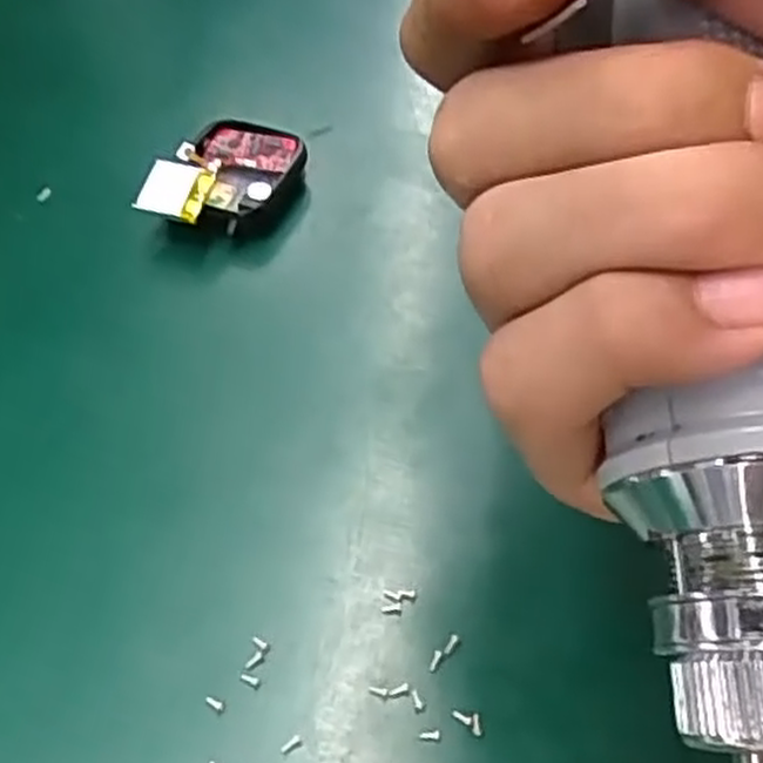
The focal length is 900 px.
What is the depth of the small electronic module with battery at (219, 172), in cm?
28.7
